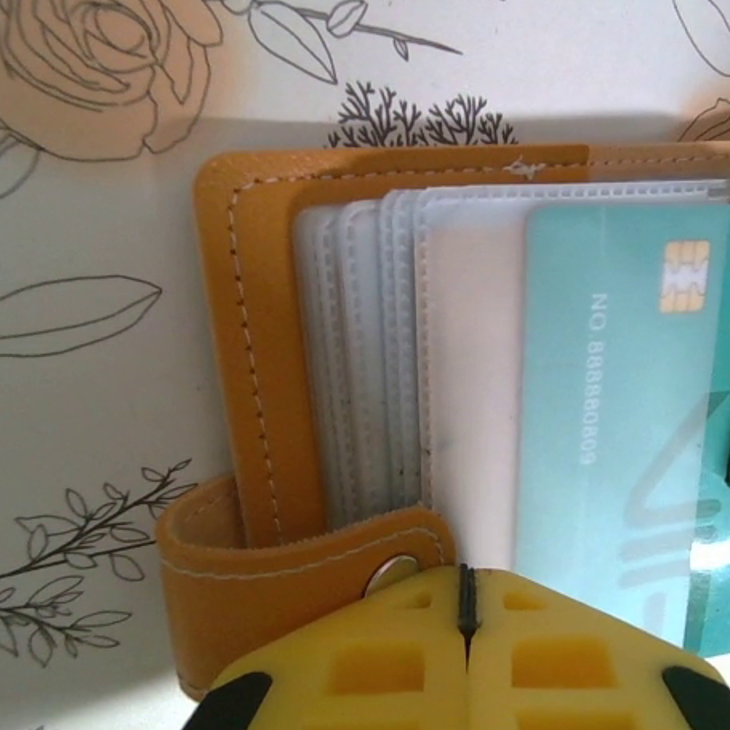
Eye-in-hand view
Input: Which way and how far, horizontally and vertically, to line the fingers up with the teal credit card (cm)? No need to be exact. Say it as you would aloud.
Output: right by three centimetres; up by four centimetres
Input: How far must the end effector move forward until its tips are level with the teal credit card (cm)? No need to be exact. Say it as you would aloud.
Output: two centimetres
